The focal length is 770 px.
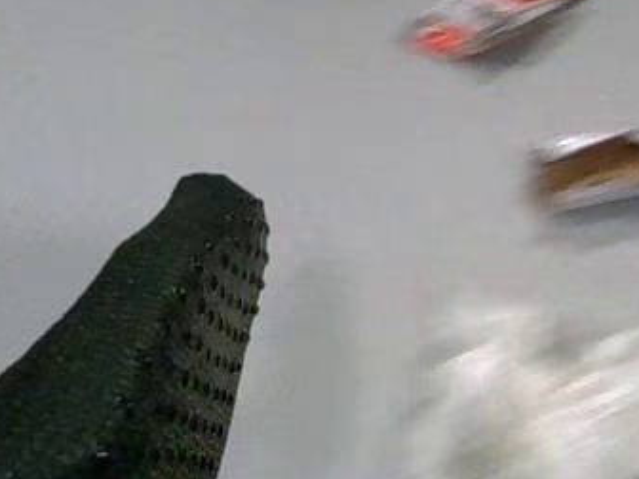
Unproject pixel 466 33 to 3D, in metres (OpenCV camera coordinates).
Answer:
(0.068, -0.096, 0.348)

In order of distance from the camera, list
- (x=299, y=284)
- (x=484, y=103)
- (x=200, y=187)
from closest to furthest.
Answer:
(x=200, y=187) → (x=299, y=284) → (x=484, y=103)

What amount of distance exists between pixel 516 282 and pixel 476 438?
57 mm

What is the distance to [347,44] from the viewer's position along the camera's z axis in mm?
344

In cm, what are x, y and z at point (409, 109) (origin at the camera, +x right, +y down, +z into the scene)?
(3.6, -5.2, 30.6)

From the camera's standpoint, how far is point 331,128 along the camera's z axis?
0.971 ft

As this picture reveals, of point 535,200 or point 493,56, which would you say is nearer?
point 535,200

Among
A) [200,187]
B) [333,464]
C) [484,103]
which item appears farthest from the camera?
[484,103]

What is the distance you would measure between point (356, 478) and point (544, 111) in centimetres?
17.9

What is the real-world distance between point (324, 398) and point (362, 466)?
0.022 metres

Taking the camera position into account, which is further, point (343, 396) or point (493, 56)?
point (493, 56)

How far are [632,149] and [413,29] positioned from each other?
13.9 centimetres

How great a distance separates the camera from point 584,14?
0.365 metres

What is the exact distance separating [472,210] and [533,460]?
9.6 cm

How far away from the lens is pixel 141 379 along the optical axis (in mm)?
66

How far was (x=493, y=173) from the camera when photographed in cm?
27.3

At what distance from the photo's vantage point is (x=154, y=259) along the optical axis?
7.9 cm

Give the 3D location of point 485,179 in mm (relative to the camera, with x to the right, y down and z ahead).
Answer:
(59, -21, 271)

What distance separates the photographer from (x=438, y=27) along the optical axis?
0.353m

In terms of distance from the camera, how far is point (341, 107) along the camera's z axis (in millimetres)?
308

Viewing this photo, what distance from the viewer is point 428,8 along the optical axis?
371 mm

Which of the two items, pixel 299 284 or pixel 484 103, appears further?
pixel 484 103
